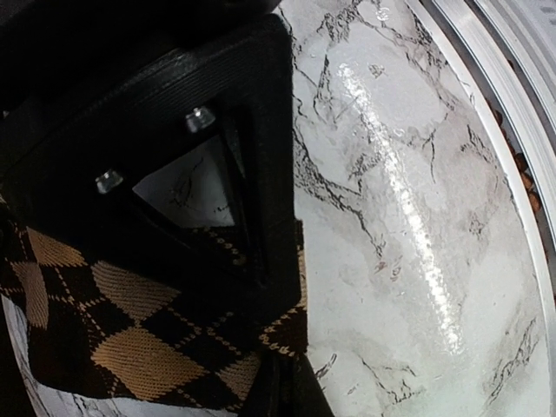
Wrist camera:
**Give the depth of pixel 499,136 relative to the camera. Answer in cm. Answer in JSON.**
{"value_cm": 10}

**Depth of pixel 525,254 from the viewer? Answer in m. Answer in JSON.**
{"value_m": 0.09}

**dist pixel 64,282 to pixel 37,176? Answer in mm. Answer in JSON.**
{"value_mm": 92}

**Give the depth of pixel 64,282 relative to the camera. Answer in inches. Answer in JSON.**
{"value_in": 4}

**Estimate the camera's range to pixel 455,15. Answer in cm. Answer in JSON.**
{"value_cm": 11}

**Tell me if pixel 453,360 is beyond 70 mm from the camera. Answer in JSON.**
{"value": true}

